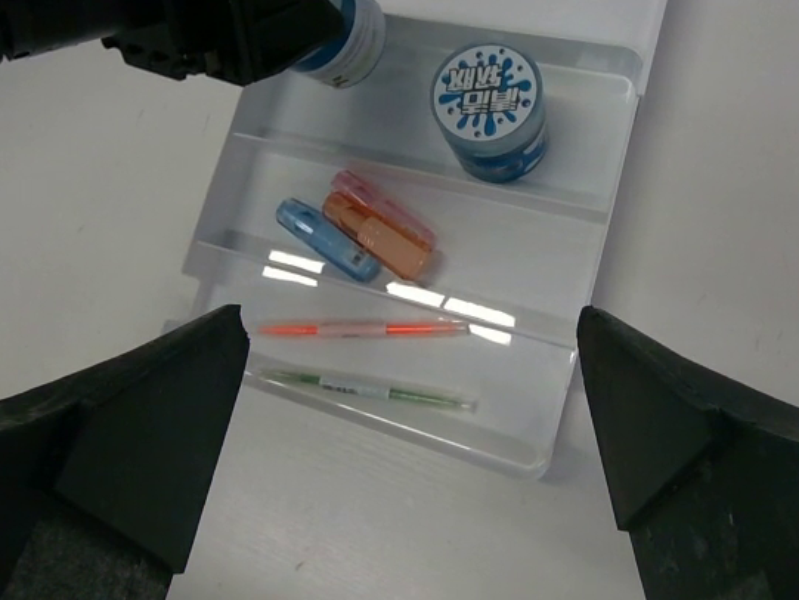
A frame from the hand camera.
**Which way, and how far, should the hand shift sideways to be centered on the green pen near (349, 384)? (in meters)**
left by 0.049 meters

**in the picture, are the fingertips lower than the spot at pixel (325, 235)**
yes

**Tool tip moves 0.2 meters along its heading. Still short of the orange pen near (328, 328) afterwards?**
no

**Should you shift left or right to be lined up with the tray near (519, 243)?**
right

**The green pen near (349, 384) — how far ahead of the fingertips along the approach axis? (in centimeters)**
approximately 9.3 centimeters

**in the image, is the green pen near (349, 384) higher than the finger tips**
no

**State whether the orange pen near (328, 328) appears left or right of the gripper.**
left

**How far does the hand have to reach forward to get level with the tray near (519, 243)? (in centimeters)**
approximately 16.2 centimeters

